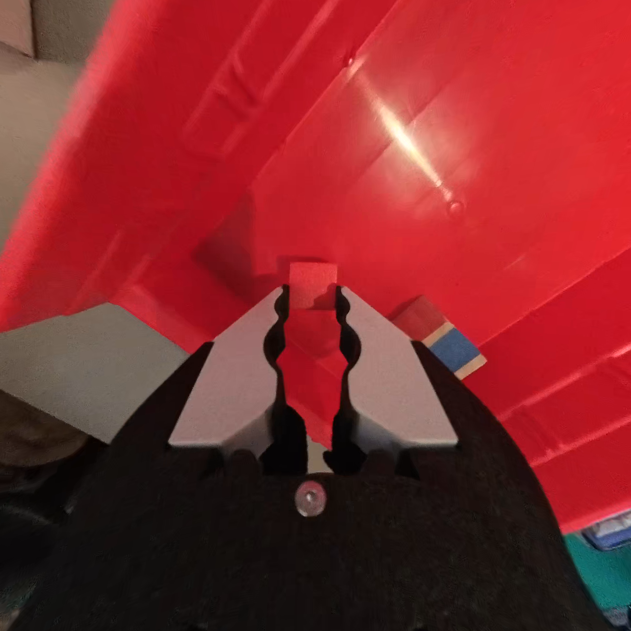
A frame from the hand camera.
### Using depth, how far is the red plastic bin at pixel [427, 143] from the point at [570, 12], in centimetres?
Approximately 7.3 centimetres.

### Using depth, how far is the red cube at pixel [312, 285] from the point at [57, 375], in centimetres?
Approximately 22.0 centimetres.

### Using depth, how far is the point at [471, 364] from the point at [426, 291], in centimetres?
Approximately 5.2 centimetres.

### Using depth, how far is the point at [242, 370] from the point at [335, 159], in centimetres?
Approximately 12.2 centimetres.

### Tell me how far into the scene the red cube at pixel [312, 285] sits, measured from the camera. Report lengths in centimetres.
Approximately 13.9 centimetres.

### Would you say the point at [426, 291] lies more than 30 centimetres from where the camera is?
No.

